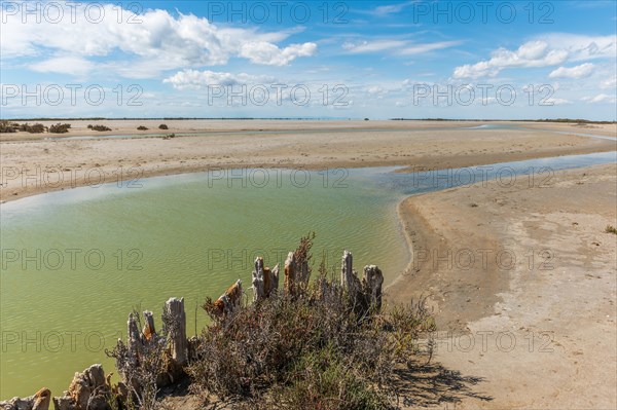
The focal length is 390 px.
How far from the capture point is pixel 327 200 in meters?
18.7

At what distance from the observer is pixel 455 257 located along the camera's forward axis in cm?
1166

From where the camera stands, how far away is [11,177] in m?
21.4

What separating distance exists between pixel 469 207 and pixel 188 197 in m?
13.1

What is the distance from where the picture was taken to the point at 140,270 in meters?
10.6

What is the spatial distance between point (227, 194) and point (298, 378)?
1538 centimetres

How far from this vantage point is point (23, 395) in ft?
19.9

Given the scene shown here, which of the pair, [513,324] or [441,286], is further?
[441,286]

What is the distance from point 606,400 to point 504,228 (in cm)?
933

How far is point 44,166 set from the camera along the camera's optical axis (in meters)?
24.5

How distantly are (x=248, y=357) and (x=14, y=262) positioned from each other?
362 inches

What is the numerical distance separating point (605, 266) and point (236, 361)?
1021 centimetres

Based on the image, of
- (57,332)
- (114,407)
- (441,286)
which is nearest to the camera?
(114,407)

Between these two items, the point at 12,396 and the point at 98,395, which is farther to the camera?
the point at 12,396

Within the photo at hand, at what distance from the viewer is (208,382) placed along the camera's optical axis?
5.52m

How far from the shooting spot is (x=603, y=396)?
18.4 ft

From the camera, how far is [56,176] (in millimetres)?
22594

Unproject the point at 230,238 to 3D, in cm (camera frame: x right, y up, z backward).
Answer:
(-261, -114, -1319)

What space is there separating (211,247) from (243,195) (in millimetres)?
7578

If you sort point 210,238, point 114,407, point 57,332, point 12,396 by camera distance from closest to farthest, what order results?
point 114,407
point 12,396
point 57,332
point 210,238

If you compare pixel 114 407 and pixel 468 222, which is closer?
pixel 114 407

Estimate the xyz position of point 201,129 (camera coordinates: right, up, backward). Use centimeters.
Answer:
(-1803, 1259, -6581)

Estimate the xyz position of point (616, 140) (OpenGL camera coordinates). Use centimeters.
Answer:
(4088, 860, -5206)
